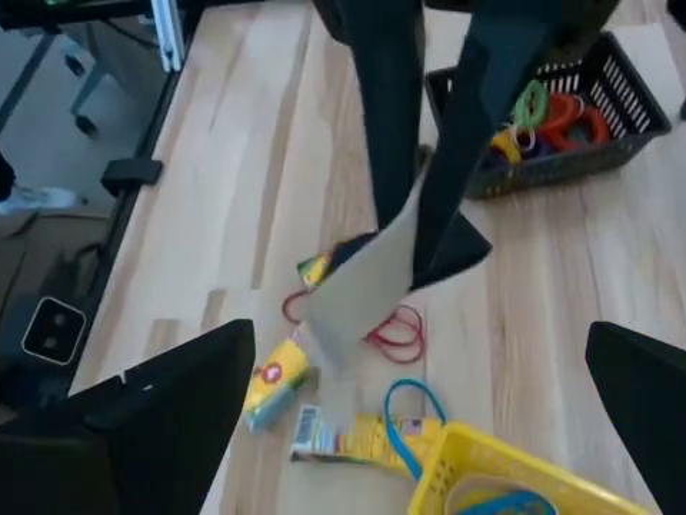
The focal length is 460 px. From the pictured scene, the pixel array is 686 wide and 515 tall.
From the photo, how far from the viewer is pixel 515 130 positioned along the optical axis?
0.351 metres

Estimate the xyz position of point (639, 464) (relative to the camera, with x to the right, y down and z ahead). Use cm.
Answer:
(5.7, 4.0, 8.4)

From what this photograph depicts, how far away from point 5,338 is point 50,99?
1968mm

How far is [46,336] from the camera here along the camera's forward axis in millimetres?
355

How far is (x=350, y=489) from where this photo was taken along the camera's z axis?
11.53 inches

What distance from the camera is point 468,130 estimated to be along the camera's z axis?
0.101 meters

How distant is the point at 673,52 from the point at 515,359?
1.090 feet

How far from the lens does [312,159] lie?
0.431 m

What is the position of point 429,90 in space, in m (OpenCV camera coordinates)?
(0.072, -0.139, 0.381)

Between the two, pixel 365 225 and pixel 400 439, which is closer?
pixel 400 439

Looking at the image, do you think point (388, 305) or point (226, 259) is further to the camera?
point (226, 259)

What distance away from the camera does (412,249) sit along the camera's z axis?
10.8 cm

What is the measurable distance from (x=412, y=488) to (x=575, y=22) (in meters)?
0.270

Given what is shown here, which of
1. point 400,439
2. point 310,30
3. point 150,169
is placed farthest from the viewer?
point 310,30

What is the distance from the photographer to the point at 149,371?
78 millimetres

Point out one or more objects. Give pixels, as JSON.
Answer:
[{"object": "blue band", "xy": [413, 408]}, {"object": "mesh tray", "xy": [566, 106]}, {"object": "tan rubber band", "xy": [356, 286]}, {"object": "red band", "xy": [400, 332]}]

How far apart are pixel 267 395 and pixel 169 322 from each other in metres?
0.120

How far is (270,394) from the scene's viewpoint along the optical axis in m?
0.311
